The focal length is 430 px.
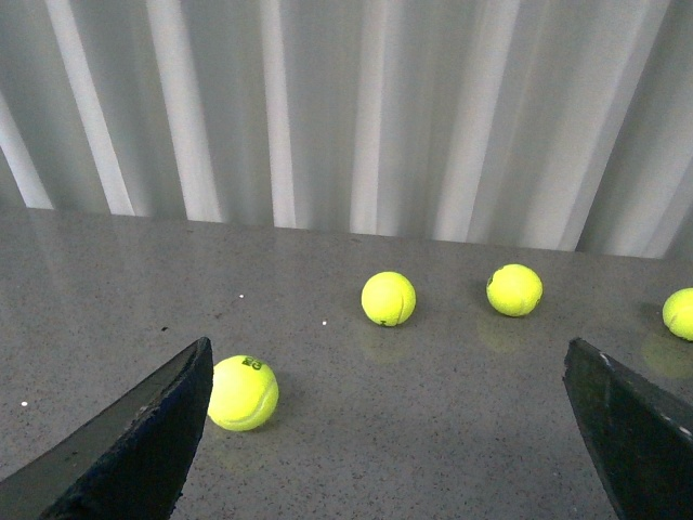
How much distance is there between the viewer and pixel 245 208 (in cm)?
78.5

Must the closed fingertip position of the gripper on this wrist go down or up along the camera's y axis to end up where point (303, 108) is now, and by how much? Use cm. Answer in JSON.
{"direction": "up", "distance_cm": 26.1}

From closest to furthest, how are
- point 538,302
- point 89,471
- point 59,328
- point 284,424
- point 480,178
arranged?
1. point 89,471
2. point 284,424
3. point 59,328
4. point 538,302
5. point 480,178

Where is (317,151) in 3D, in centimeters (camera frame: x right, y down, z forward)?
(-4.6, -18.8, 70.5)

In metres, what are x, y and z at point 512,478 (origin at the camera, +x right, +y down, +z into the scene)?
(0.146, 0.186, 0.377)

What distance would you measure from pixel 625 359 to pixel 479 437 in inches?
9.55

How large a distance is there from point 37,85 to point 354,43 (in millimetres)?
512

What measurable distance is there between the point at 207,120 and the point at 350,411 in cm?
49.9

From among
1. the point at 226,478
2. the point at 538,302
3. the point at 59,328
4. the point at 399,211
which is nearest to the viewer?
the point at 226,478

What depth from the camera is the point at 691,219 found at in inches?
27.81

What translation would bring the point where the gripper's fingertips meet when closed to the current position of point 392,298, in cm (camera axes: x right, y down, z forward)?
(4.6, 1.6, 41.1)

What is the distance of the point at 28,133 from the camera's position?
71.5 cm

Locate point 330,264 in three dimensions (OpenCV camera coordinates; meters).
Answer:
(-0.024, -0.002, 0.667)

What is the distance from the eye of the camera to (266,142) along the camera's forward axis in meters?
0.701

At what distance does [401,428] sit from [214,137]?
1.738 feet

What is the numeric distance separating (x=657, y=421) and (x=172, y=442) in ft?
0.285

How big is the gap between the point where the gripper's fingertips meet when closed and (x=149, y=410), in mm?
51

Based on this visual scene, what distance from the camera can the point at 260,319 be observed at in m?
0.544

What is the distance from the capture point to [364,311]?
0.571 metres

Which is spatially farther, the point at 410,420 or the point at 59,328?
the point at 59,328

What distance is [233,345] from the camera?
502 millimetres

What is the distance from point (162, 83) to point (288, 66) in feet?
0.643

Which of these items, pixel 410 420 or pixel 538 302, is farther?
pixel 538 302

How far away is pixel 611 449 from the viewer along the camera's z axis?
85 mm

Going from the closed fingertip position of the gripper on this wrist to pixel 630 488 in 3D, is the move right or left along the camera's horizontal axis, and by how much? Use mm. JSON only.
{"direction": "right", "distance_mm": 45}

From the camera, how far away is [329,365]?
0.481 metres

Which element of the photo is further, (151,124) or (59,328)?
(151,124)
